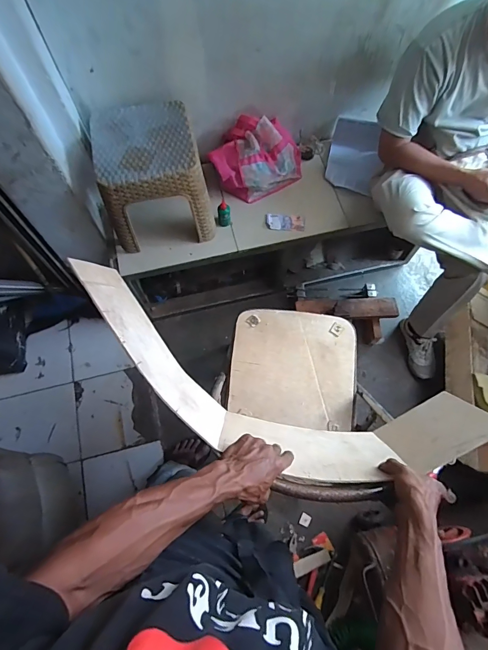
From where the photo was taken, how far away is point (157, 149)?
3.239ft

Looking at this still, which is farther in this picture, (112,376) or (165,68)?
(112,376)

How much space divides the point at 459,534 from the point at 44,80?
4.897 feet

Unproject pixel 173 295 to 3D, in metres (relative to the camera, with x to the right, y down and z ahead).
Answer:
(-0.284, -0.120, 1.457)

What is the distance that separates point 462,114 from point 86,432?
5.051 feet

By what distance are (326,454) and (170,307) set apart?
1006mm

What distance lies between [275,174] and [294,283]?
0.465m

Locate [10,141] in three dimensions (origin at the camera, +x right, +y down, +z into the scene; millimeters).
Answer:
(-533, -419, 829)

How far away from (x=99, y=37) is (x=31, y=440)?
1.253m

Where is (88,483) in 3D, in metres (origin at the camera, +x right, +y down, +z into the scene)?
(-0.522, 0.532, 1.218)

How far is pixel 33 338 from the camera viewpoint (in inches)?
54.10

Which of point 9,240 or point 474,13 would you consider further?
point 9,240

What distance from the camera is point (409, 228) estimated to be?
965 mm

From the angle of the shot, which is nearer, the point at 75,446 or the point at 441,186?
the point at 441,186

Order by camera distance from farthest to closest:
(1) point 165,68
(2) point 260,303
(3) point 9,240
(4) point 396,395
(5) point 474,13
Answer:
(2) point 260,303, (4) point 396,395, (3) point 9,240, (1) point 165,68, (5) point 474,13

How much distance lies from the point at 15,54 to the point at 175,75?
1.358ft

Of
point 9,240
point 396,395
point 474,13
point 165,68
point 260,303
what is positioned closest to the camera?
point 474,13

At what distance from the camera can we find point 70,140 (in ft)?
3.246

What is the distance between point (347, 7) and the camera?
1052mm

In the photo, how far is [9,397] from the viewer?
4.352ft

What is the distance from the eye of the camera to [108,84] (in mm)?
1029

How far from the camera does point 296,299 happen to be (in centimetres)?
145.2

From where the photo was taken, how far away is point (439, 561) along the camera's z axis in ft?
1.437
